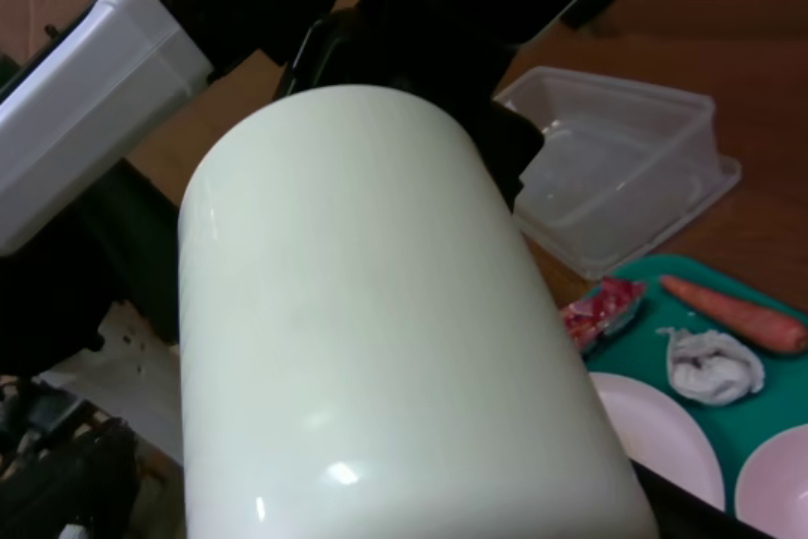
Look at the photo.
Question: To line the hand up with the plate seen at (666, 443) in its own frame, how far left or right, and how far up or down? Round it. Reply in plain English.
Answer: Move the gripper 26 cm right and 21 cm down.

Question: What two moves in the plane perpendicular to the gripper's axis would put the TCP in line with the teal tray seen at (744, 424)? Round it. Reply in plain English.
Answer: It's 30 cm right and 18 cm down.

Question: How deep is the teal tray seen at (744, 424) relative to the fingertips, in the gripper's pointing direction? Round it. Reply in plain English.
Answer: About 21 cm along the axis.

